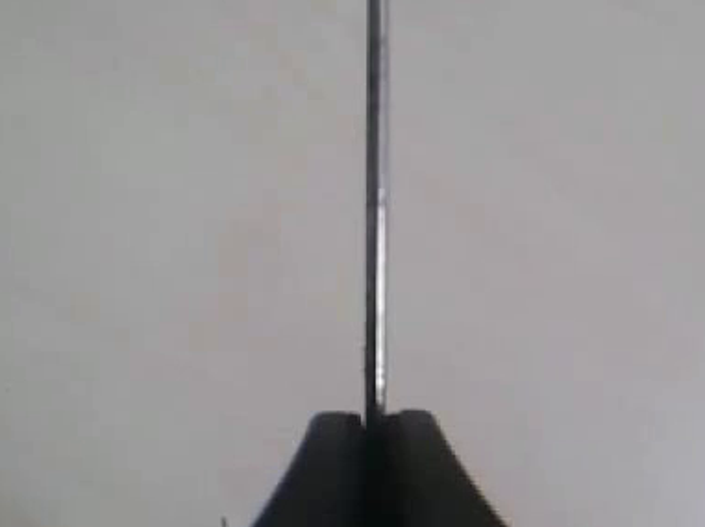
For this image, determine the depth of the point at (644, 457). (Unit: cm) No need to be exact. Digits only. 32
What's the depth to the point at (572, 435) (cm)? No need to be exact. Digits only. 32
From this vantage point, how far off is the point at (322, 379) (cm)? No need to be exact. Digits only. 30
What's the distance from my viewpoint to the point at (430, 30) (cm)? No need to be exact. Digits only. 29
So how far is the point at (574, 452) from the point at (267, 291) (cm)? No need to be exact. Digits only. 12
If I'm looking through this camera, how far away is the point at (152, 507) (cm)? No need to be exact. Digits only. 30
At what distance from the camera does the point at (267, 291) appear (cm)? No need to be exact. Digits only. 30
How far does the camera sit from the point at (574, 452) (cm)? No need to be exact. Digits only. 32
